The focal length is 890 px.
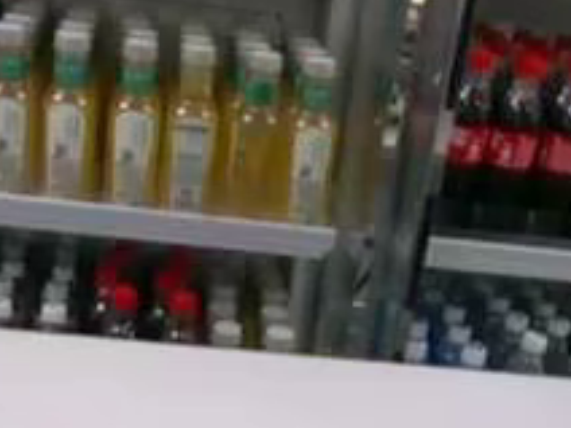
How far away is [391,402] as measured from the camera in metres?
0.531

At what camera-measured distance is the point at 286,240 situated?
1085 mm

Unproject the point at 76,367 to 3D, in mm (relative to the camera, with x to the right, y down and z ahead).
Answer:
(-122, 90, 509)

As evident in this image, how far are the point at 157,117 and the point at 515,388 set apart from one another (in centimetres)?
61.0

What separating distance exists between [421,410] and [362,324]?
1.685ft

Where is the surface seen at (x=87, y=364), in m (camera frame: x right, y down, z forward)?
(-0.117, 0.089, 0.515)

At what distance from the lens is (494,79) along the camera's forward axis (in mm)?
1144

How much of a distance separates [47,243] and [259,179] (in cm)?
38.6

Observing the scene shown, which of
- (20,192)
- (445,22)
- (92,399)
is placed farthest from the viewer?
(20,192)

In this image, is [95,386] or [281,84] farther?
[281,84]

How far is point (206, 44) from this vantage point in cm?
108.6

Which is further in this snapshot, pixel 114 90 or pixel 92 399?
pixel 114 90

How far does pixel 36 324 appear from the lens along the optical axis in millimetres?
1105

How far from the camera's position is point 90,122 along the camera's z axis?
104.4 cm

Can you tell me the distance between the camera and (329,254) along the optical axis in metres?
1.119

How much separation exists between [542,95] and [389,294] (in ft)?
1.115

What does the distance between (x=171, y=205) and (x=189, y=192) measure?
28 mm

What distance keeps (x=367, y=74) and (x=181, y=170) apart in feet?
0.804

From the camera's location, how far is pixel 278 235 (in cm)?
108.1

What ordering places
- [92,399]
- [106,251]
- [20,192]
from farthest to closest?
[106,251]
[20,192]
[92,399]

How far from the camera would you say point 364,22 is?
108.4 cm

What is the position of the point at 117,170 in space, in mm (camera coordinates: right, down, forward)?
(-201, -50, 1060)

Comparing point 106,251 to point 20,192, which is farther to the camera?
point 106,251
